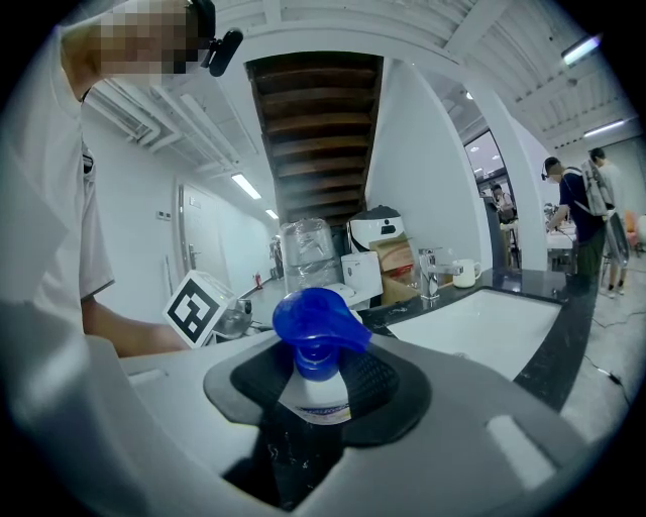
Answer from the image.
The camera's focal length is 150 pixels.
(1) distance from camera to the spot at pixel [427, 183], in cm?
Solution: Around 105.6 cm.
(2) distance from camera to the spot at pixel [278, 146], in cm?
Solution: Around 150.2 cm.
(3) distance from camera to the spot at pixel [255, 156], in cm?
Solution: Around 202.2 cm.
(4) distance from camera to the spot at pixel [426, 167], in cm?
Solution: Around 101.1 cm.
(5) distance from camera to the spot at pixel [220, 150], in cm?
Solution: Around 157.3 cm.
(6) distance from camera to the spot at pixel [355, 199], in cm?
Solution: Around 228.2 cm.
